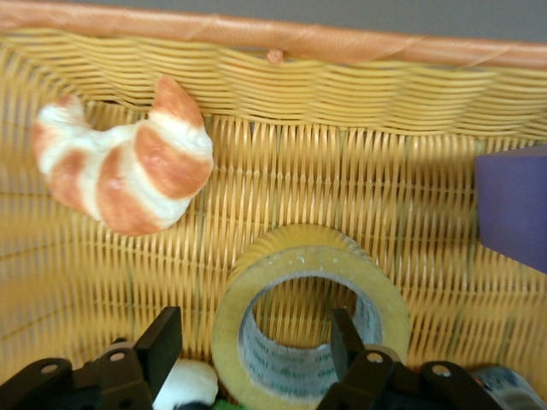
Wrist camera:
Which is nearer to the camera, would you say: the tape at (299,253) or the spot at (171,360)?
the spot at (171,360)
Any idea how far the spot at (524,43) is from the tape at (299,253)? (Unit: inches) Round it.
6 inches
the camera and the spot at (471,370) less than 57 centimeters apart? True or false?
true
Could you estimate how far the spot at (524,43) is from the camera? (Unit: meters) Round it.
0.15 meters
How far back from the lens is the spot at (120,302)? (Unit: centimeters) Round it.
23 centimeters
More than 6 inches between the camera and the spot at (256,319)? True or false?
true
